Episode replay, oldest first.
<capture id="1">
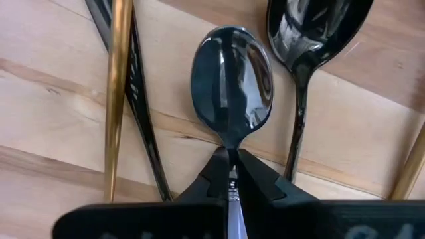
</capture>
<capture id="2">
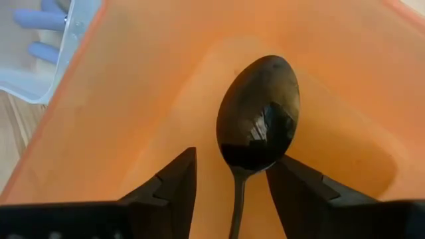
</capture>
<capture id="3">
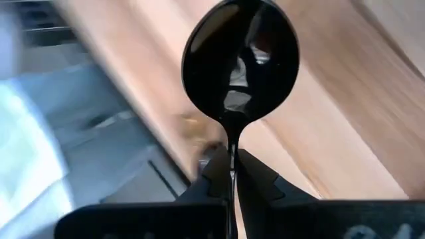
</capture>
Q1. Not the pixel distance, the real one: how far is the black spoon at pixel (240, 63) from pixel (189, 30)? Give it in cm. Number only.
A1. 11

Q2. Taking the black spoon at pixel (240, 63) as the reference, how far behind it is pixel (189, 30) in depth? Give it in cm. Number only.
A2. 9

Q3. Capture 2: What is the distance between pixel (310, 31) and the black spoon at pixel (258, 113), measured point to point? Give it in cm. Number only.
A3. 7

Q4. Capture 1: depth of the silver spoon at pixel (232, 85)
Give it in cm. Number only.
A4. 9

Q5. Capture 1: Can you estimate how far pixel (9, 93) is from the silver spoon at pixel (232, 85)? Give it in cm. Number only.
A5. 10

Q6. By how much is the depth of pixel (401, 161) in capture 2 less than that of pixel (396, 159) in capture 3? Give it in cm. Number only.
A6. 4

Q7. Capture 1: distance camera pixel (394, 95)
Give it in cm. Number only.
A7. 11

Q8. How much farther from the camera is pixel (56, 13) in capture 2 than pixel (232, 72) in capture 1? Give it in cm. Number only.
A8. 12

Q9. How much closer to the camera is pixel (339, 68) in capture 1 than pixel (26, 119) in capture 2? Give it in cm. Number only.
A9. 14

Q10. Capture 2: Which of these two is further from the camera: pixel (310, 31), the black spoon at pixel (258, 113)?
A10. pixel (310, 31)

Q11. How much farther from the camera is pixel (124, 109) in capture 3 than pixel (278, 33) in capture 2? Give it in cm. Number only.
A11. 15

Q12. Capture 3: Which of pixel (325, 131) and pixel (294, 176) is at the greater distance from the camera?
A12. pixel (294, 176)

